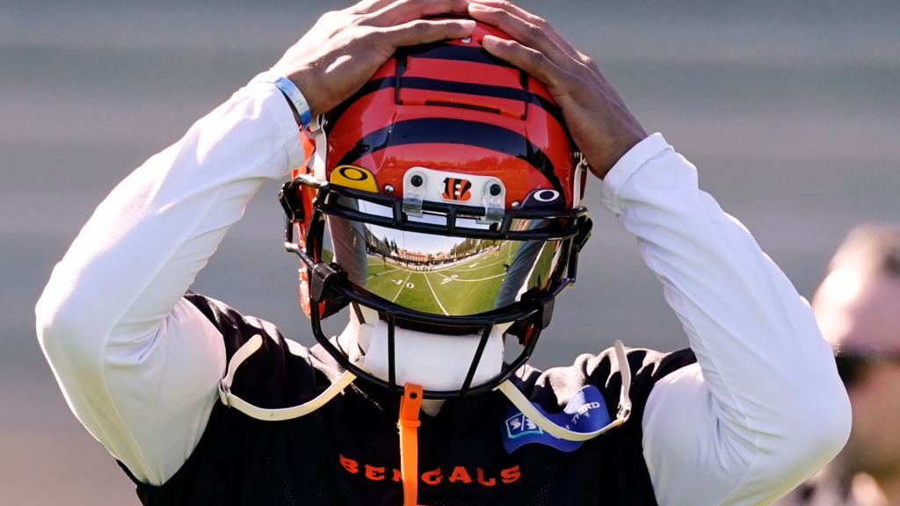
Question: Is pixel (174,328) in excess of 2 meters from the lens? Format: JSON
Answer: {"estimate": false}

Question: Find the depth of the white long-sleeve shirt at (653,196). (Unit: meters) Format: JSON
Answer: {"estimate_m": 1.22}

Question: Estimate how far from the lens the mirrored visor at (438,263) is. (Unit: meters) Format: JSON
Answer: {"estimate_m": 1.22}

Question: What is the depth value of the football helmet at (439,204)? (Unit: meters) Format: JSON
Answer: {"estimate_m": 1.20}

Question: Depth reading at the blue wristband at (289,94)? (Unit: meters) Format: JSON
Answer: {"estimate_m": 1.20}

